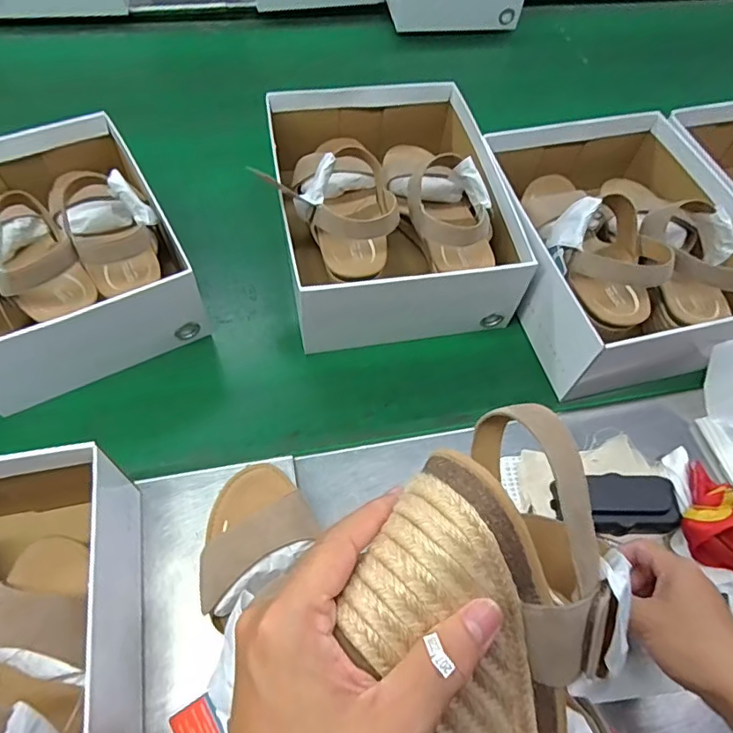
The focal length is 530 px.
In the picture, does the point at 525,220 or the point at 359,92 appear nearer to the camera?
the point at 525,220

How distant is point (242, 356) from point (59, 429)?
0.186 meters

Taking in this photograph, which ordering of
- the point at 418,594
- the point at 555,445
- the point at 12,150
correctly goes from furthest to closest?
1. the point at 12,150
2. the point at 555,445
3. the point at 418,594

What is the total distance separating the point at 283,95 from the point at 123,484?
0.471m

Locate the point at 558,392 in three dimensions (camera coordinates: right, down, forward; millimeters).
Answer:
(201, 27, 554)

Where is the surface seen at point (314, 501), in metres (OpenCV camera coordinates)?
(-0.048, 0.123, 0.481)

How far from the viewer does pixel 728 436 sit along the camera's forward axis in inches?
20.49

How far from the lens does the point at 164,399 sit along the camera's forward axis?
54.6cm

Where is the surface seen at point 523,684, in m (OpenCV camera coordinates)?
(0.067, 0.135, 0.225)

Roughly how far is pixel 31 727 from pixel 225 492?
0.594 ft

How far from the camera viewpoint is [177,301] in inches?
20.71

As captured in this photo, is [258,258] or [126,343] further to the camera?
[258,258]

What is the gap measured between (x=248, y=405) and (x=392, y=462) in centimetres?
16.2

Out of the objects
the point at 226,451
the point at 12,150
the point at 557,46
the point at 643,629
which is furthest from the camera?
the point at 557,46

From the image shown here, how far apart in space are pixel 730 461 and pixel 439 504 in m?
0.443

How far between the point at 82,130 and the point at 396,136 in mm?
375

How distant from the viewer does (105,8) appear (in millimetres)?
861

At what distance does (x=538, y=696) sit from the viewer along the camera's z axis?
229 millimetres

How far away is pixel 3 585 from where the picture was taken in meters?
0.378

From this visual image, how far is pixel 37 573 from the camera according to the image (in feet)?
1.304

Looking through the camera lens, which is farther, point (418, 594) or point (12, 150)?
point (12, 150)

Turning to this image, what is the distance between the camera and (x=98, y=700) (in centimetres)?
31.1

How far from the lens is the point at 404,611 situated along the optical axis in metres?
0.197
